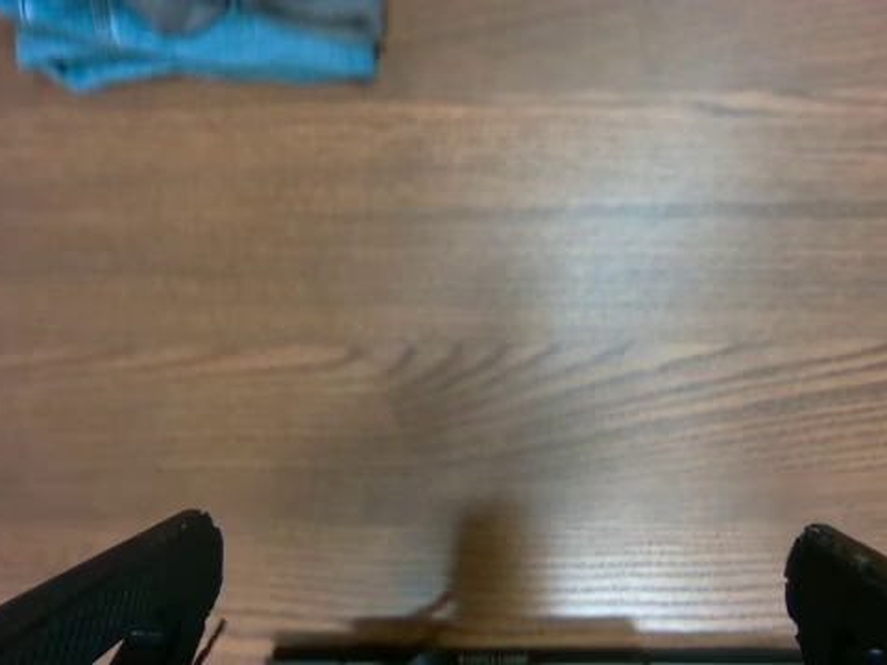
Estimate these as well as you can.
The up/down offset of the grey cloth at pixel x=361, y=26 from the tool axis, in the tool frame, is 8.0 cm up.
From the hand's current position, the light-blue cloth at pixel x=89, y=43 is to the left.
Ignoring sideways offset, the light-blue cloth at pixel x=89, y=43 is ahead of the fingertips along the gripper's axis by 32.6 cm.
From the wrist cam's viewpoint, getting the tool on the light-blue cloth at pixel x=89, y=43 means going up.
